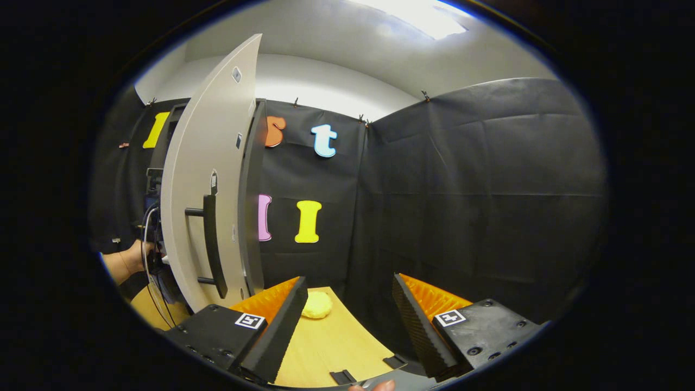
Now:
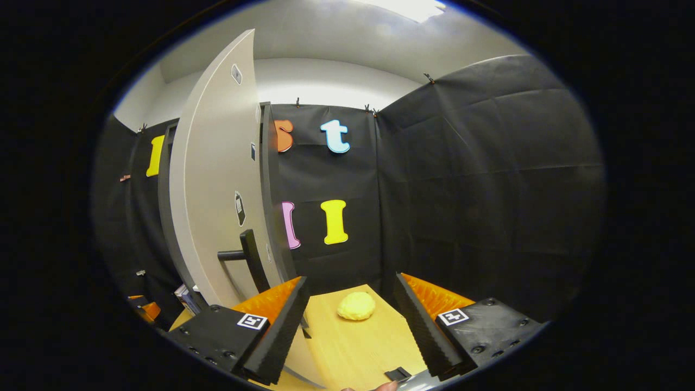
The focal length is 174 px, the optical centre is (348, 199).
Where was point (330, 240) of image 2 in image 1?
[300, 239]
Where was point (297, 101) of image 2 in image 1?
[296, 101]
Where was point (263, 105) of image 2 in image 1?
[258, 101]
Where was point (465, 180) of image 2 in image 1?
[437, 198]
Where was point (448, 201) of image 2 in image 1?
[418, 216]
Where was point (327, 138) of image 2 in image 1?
[315, 141]
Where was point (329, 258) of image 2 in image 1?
[296, 256]
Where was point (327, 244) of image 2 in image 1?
[297, 242]
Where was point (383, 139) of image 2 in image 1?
[369, 150]
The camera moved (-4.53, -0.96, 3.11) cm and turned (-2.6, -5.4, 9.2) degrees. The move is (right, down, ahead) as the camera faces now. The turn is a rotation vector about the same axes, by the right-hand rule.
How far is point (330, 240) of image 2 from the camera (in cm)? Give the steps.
Match in image 1: (300, 239)
Lens distortion: too large to triangulate
Estimated depth: about 99.5 cm
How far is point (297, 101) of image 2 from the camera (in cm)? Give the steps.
Match in image 1: (296, 101)
Lens distortion: too large to triangulate
Estimated depth: about 88.6 cm
